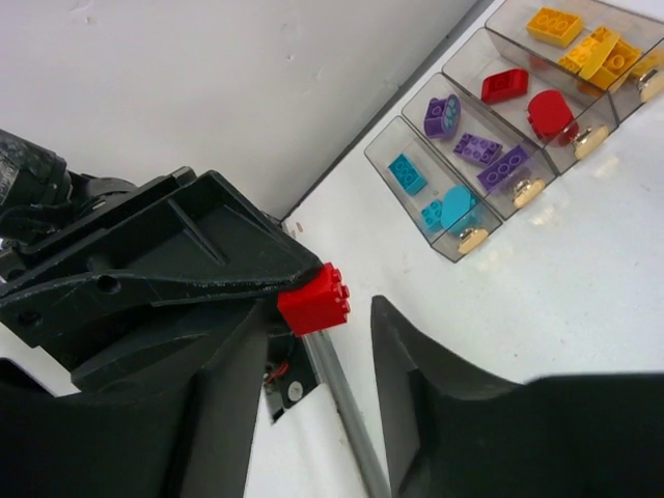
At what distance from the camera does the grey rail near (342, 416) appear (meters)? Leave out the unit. 0.569
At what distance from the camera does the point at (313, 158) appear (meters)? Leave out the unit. 0.841
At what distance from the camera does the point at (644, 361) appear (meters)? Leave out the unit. 0.366
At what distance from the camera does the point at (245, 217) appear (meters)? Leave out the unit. 0.181
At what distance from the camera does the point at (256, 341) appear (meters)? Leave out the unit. 0.126
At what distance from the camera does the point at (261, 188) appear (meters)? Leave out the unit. 0.845
